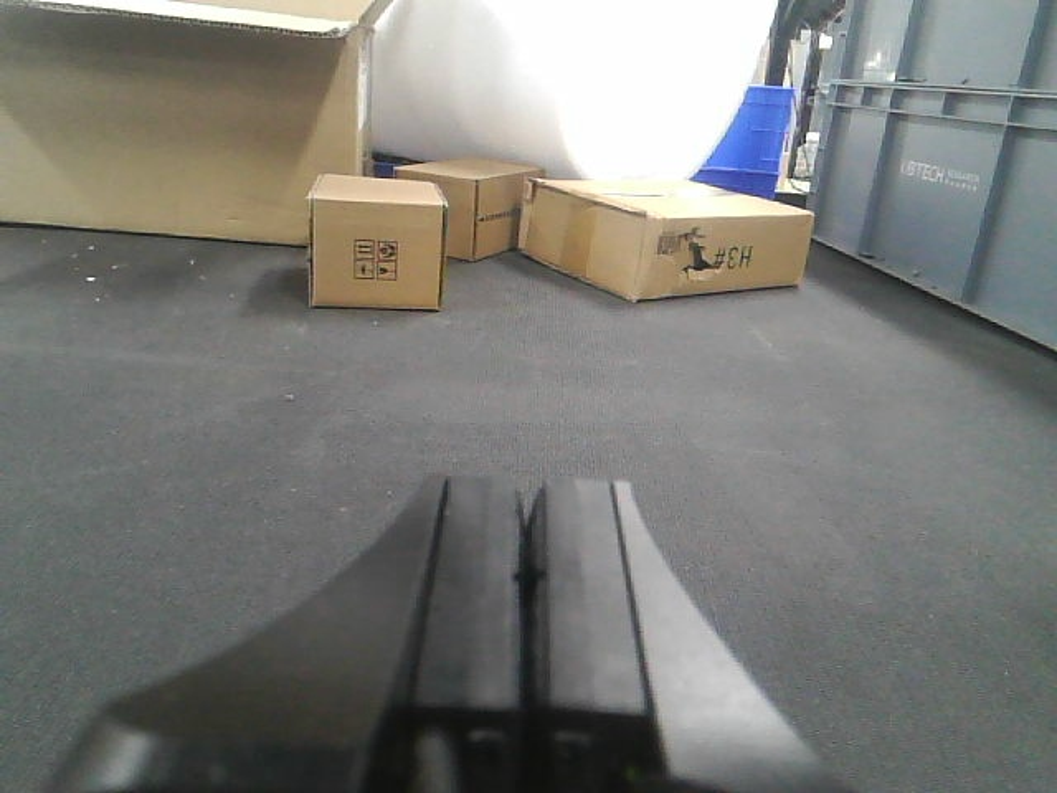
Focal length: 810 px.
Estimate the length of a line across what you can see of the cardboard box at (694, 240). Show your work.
Actual size ≈ 32.6 cm
Edge pixels: (519, 240), (808, 240)
Size in the image = 808 - 519 = 289 px
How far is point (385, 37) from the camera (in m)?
1.07
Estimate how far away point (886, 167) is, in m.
1.03
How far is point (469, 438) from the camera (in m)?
0.50
